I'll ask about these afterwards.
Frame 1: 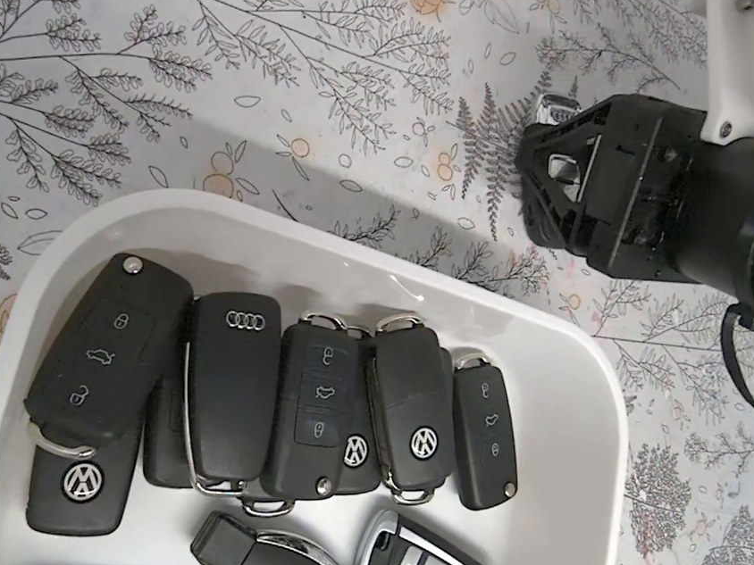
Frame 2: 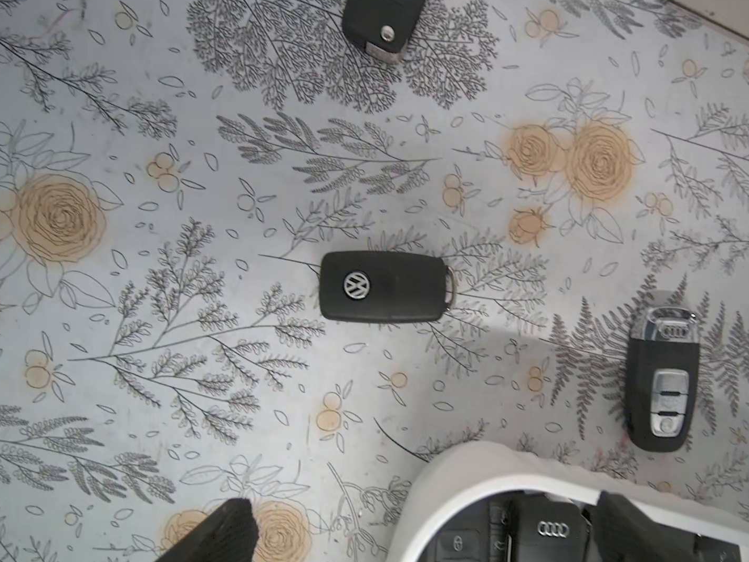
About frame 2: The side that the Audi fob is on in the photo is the right.
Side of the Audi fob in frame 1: left.
